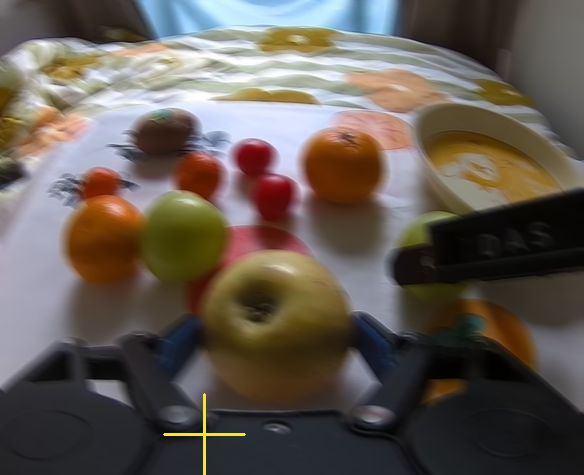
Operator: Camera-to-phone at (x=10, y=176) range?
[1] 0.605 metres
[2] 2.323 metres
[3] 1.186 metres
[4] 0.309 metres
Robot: [1] 0.605 metres
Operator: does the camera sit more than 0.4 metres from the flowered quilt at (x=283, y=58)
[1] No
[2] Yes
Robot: [2] Yes
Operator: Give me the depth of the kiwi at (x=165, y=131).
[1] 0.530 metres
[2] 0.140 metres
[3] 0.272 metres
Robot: [3] 0.272 metres
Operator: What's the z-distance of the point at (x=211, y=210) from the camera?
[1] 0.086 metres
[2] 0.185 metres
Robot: [2] 0.185 metres
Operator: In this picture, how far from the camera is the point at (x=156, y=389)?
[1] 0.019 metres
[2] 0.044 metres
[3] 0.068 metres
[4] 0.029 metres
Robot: [3] 0.068 metres
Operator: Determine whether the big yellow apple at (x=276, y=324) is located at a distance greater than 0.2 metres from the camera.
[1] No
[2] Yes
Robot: [1] No
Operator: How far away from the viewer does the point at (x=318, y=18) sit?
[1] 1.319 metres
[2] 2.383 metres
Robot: [1] 1.319 metres
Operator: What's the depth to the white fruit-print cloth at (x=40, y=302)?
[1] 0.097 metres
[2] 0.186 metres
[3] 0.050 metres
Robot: [2] 0.186 metres
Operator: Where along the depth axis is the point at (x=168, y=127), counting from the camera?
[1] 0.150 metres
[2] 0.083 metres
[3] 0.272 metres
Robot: [3] 0.272 metres
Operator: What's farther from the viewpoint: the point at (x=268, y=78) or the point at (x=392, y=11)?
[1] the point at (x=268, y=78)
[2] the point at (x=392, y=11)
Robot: [2] the point at (x=392, y=11)
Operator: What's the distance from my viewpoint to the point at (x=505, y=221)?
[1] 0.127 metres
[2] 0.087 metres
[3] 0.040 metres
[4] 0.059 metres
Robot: [2] 0.087 metres
